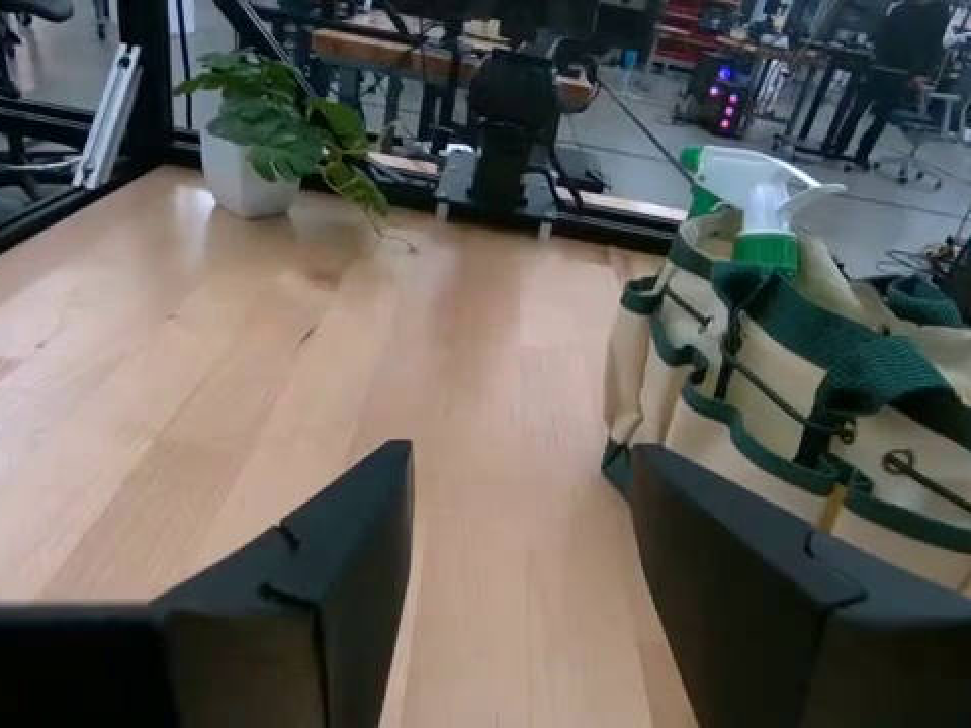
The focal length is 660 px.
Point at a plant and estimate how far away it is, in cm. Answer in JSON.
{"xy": [306, 140], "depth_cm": 51.8}
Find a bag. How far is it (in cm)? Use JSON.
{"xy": [913, 427], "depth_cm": 20.9}
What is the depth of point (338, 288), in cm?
49.7
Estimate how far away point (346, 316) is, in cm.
45.9
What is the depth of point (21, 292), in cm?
41.6
